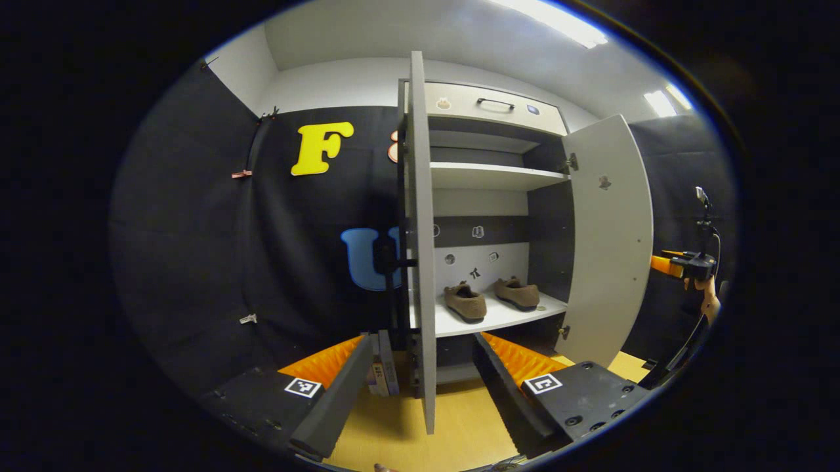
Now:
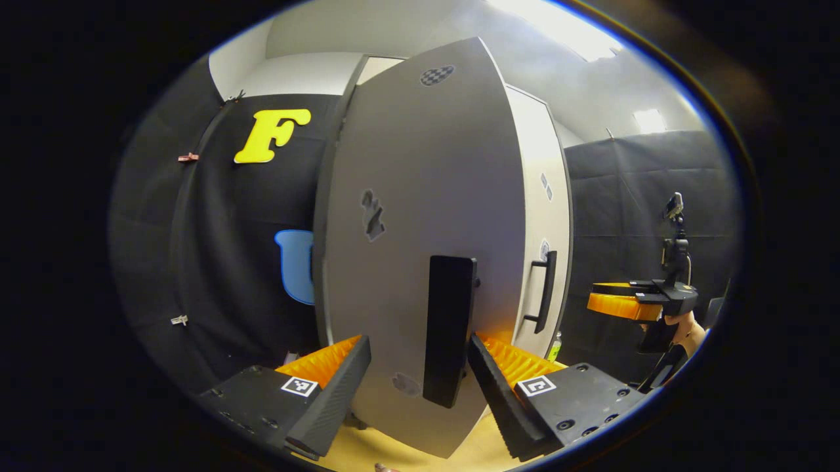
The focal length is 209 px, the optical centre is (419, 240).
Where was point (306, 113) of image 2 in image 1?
[348, 125]
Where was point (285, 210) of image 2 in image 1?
[348, 212]
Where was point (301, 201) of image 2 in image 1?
[360, 203]
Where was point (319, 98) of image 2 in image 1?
[355, 109]
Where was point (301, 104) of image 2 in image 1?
[340, 117]
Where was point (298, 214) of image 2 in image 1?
[359, 214]
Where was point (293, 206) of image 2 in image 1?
[355, 208]
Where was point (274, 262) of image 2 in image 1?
[340, 259]
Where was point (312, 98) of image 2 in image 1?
[349, 110]
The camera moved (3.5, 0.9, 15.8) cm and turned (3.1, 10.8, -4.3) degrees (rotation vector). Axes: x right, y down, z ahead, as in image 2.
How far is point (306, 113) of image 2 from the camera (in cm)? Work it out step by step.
Match in image 1: (348, 125)
Lens distortion: too large to triangulate
Depth ≈ 69.1 cm
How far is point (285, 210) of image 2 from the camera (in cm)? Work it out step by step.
Match in image 1: (348, 212)
Lens distortion: too large to triangulate
Depth ≈ 70.0 cm
